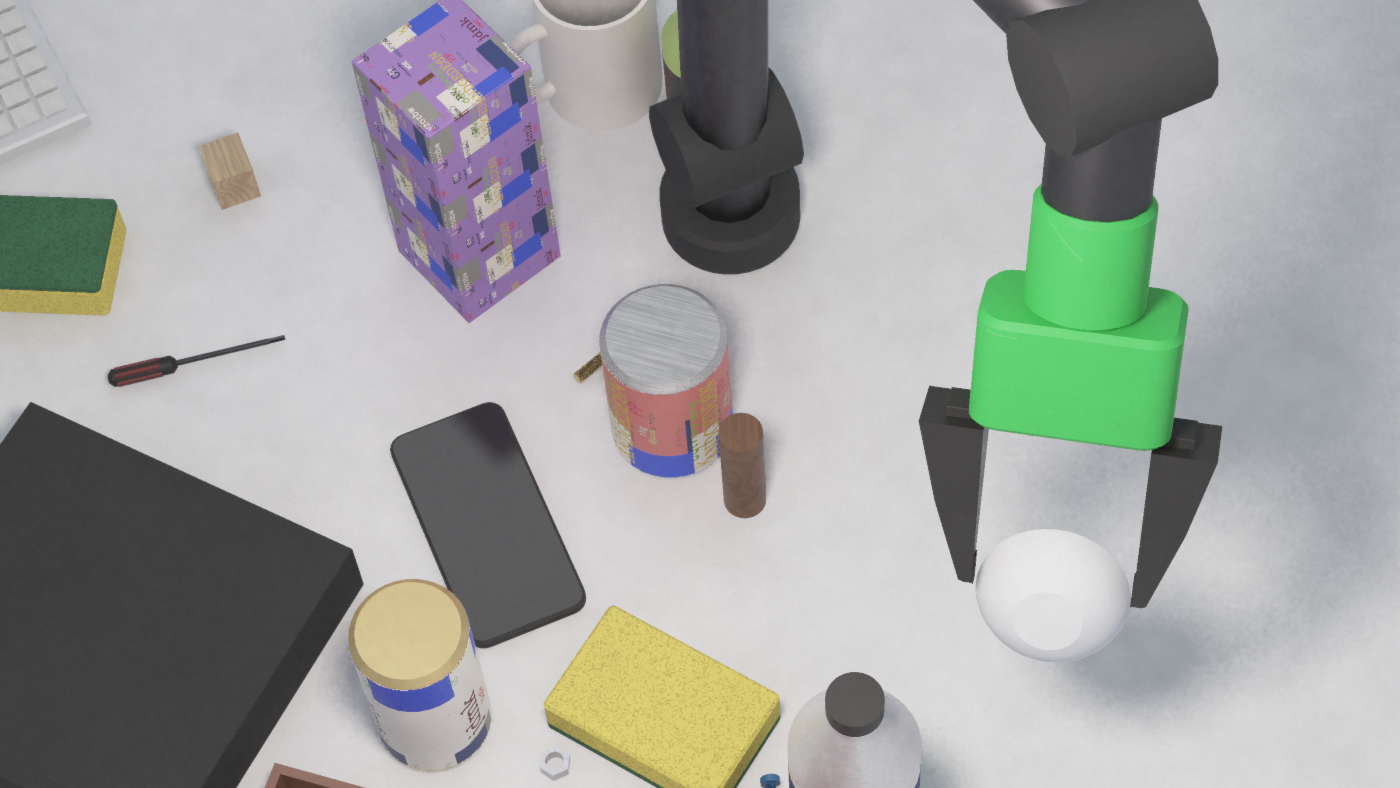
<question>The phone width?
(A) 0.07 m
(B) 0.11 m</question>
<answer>A</answer>
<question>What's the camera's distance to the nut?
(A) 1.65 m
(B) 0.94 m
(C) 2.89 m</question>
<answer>A</answer>
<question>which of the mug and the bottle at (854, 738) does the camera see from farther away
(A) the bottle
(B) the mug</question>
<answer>B</answer>
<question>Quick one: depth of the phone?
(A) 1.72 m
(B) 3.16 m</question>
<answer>A</answer>
